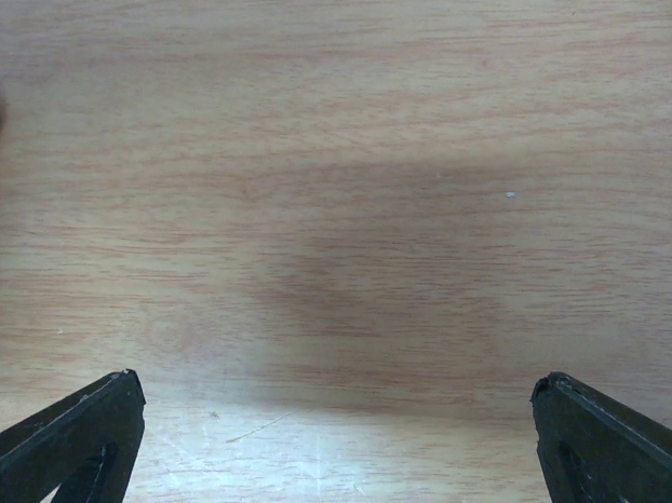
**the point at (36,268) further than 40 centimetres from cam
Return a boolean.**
false

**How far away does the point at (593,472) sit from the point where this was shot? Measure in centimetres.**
roughly 7.9 centimetres

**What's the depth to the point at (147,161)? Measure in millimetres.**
roughly 153 millimetres

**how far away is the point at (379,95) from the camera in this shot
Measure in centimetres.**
roughly 14.6 centimetres

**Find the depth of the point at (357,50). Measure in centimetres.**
roughly 14.7 centimetres

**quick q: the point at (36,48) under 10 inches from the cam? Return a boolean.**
true

